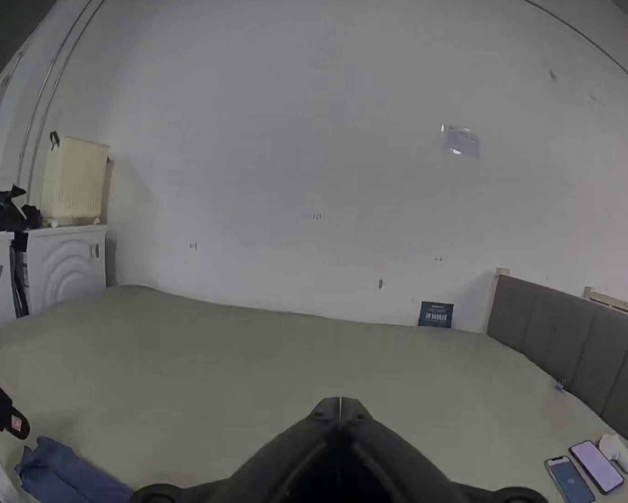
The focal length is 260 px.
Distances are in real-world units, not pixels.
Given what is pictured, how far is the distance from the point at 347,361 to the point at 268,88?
1337 mm

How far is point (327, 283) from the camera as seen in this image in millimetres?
1218

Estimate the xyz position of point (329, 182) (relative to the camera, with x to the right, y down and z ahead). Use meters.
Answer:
(0.068, -0.323, 1.204)

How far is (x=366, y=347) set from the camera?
0.854 meters

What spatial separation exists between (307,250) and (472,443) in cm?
101.0

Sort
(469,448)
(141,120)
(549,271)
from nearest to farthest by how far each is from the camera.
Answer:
(469,448), (549,271), (141,120)

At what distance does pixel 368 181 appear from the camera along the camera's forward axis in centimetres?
118.4

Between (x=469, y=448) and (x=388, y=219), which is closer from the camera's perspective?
(x=469, y=448)

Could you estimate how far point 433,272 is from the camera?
3.812ft

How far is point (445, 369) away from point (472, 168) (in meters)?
0.987

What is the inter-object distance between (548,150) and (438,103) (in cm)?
72.2

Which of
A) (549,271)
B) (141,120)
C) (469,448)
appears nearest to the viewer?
(469,448)

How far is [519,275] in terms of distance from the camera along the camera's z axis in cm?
109.4

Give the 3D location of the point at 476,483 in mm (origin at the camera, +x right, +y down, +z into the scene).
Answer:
(263, 381, 253)

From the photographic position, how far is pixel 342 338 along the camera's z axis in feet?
3.031

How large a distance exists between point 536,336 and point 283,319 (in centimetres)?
103.0

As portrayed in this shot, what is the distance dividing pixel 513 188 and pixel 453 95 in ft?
1.924

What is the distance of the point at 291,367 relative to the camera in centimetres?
67.6

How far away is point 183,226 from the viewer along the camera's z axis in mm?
1297

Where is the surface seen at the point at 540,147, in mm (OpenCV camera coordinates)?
(1247, -653, 1038)

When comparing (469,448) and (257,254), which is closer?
(469,448)

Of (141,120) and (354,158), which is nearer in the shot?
(354,158)

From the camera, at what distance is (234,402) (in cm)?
48.5
